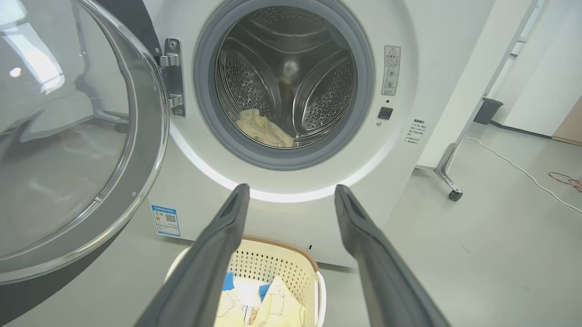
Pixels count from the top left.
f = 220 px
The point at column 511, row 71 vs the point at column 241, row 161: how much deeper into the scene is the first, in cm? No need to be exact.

Around 185cm deeper.

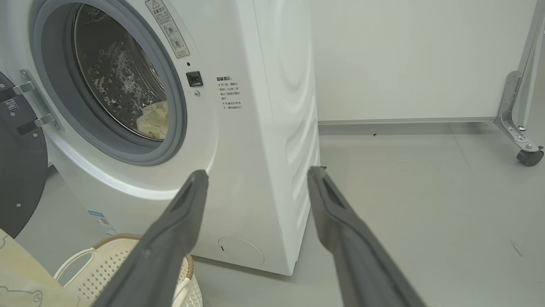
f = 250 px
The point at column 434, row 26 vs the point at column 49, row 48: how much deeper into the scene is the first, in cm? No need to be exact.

Around 35cm deeper.

